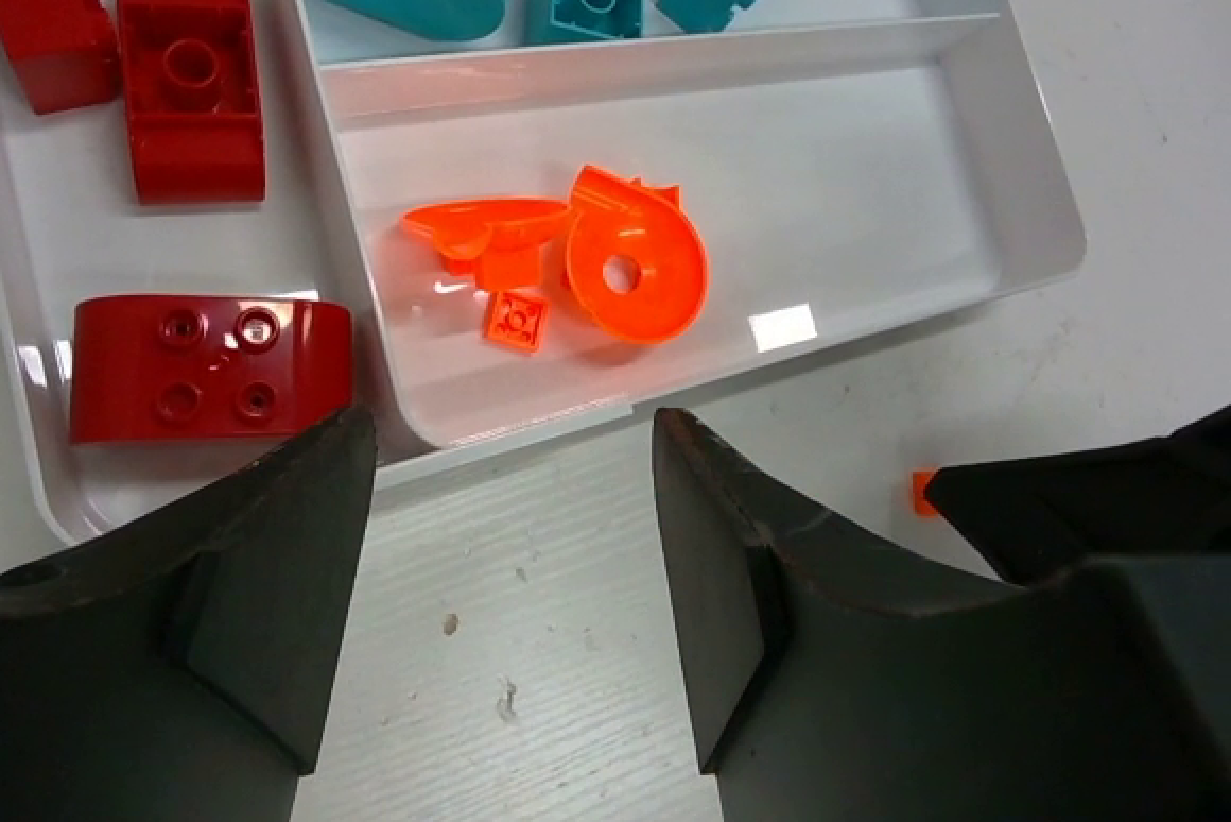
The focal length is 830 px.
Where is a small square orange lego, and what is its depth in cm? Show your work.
Location: (516, 317)
Opposite edges: (489, 314), (543, 326)
Span in the image = √((543 - 489)² + (326 - 314)²) = 55 px
True span ≈ 1.7 cm
Depth = focal length × true span / span in the image = 830 × 1.7 / 55 = 25.7 cm
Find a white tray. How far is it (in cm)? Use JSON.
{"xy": [856, 143], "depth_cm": 31.5}
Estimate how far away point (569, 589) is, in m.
0.247
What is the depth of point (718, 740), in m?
0.100
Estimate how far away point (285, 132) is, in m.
0.234
